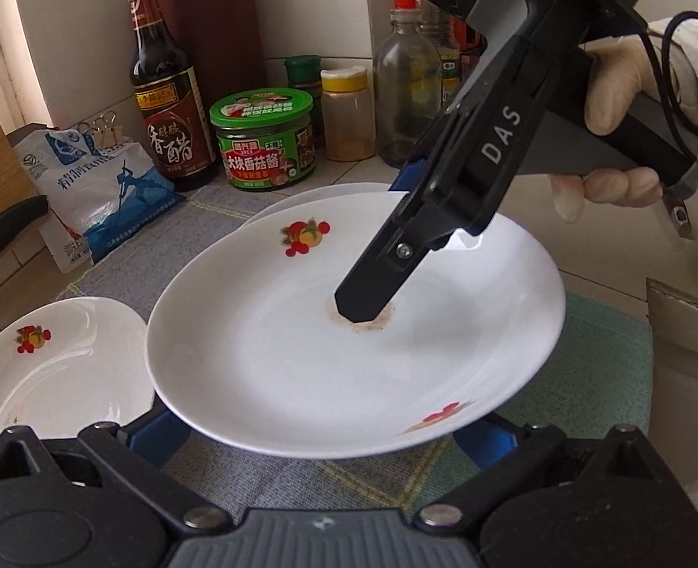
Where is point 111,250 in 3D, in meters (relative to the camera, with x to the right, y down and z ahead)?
(-0.219, -0.033, 0.326)

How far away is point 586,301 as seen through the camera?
0.800 feet

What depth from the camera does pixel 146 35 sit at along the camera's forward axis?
0.300 meters

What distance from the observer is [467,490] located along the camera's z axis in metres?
0.067

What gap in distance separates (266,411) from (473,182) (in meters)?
0.105

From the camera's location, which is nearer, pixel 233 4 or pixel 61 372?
pixel 61 372

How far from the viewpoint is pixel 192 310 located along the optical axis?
0.174 m

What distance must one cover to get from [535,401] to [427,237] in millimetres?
127

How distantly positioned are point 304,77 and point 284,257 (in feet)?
0.902

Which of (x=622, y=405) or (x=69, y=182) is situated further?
(x=69, y=182)

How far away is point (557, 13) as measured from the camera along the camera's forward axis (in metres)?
0.109

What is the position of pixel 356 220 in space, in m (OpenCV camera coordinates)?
(0.004, -0.036, 0.226)

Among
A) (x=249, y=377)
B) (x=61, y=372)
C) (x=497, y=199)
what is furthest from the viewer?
(x=61, y=372)

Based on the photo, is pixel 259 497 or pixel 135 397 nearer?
pixel 259 497

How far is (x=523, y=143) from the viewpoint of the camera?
105 millimetres

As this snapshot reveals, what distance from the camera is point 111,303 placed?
0.226 meters

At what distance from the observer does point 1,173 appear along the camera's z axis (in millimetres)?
253

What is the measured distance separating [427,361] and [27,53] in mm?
470

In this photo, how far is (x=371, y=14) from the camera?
0.354 meters

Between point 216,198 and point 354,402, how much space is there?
0.291 m

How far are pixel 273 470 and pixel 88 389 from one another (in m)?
0.134

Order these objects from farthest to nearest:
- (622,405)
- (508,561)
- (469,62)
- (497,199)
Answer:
(469,62), (622,405), (497,199), (508,561)

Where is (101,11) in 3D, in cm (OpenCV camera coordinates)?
(-27.3, -31.7, 31.5)
